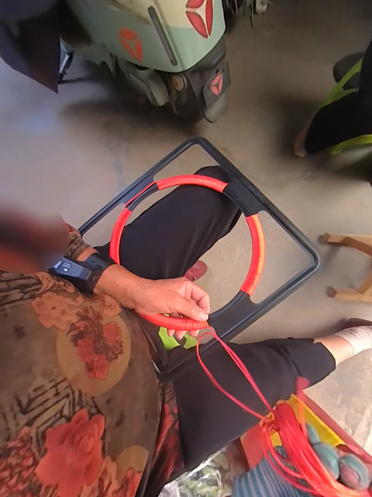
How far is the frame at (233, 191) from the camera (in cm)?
32.5
